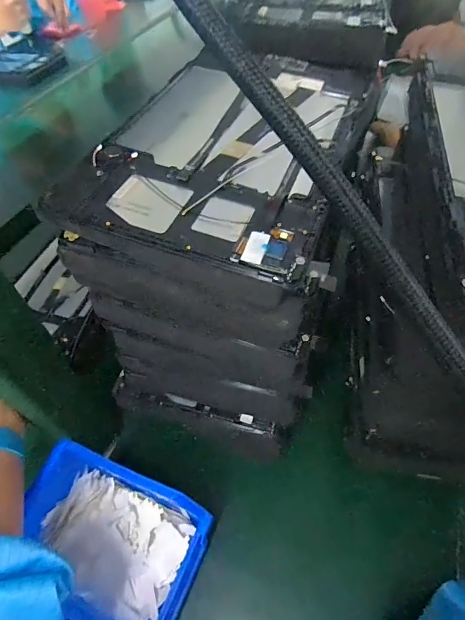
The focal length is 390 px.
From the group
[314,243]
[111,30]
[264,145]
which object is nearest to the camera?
[314,243]

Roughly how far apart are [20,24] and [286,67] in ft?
3.482

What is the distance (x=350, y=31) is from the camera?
334mm

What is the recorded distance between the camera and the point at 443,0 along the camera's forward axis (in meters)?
0.954

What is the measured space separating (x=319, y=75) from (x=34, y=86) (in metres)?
1.086

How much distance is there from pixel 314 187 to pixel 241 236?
0.060 meters

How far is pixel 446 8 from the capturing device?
0.962 metres

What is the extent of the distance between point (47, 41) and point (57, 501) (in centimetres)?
140.3

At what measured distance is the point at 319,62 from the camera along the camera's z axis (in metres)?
0.326

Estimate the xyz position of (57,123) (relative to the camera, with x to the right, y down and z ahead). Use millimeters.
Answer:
(-543, -581, 1216)

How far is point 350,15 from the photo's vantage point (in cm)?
34.8

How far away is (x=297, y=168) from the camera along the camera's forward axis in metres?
0.243

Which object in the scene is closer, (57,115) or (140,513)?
(140,513)

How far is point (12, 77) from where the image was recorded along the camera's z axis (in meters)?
1.084

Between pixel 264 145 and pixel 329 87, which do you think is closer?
pixel 264 145

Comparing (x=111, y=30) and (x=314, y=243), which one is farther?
(x=111, y=30)

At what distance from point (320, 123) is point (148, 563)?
0.370 metres

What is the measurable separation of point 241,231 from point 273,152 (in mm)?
78

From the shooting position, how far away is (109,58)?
147.8cm

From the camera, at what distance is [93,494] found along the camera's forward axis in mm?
345

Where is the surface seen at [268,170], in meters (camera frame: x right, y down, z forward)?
(0.023, -0.087, 0.241)

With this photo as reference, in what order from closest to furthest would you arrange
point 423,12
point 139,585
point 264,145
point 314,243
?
1. point 314,243
2. point 264,145
3. point 139,585
4. point 423,12

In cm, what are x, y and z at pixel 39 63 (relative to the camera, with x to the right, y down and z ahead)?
(-52.0, -66.6, 105.2)
